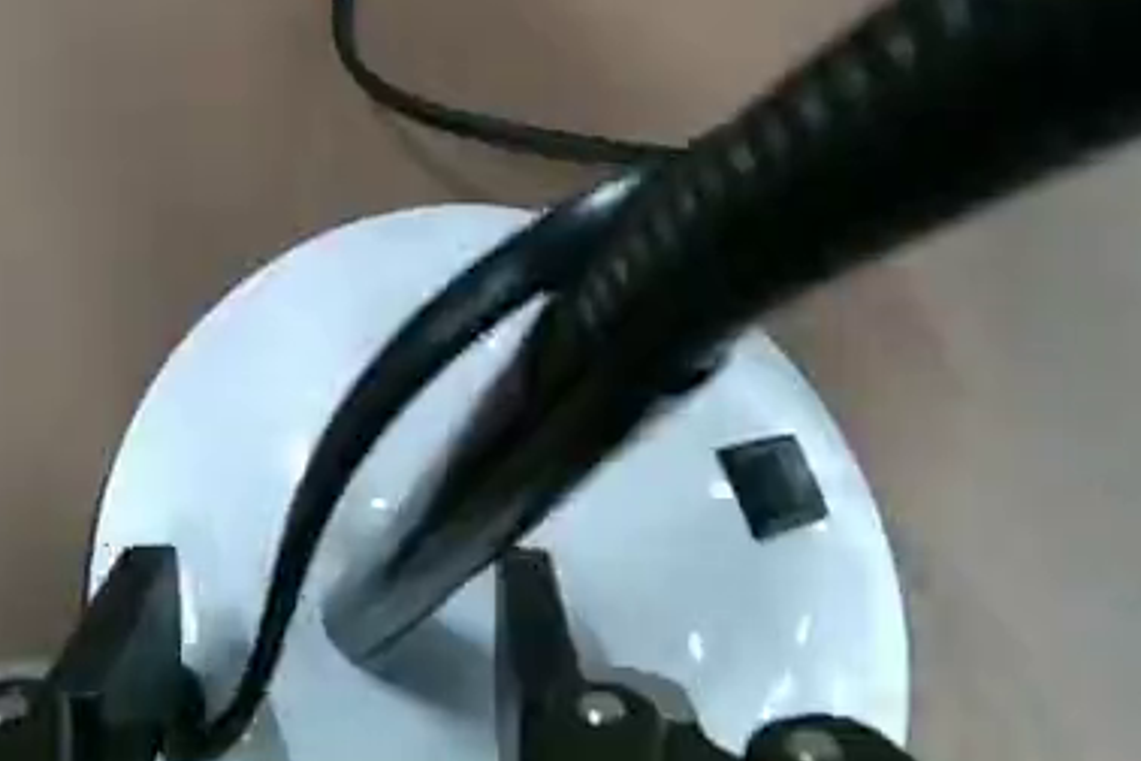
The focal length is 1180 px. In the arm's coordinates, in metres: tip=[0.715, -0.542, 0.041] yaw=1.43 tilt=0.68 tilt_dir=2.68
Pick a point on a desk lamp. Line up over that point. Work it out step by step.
Desk lamp: at (520, 511)
Going straight down, the gripper lands at: (341, 604)
Error right in the picture ≈ 0.004 m
Error up in the picture ≈ -0.005 m, after correcting for the viewing angle (in raw pixels, the point is above the landing spot)
Picture right, in the arm's axes = (cos(yaw), sin(yaw)) = (cos(1.43), sin(1.43)) = (0.140, 0.990)
Picture up, in the arm's axes = (-sin(yaw), cos(yaw)) = (-0.990, 0.140)
Move = error right × picture right + error up × picture up = 0.004 × (0.140, 0.990) + (-0.005) × (-0.990, 0.140) = (0.006, 0.003) m
New position = tip + move = (0.715, -0.542) + (0.006, 0.003) = (0.721, -0.539) m
Distance to move = √(0.006² + 0.003²) = 0.007 m
Lined up to begin with (within 0.02 m)? 0.007 < 0.02, so yes
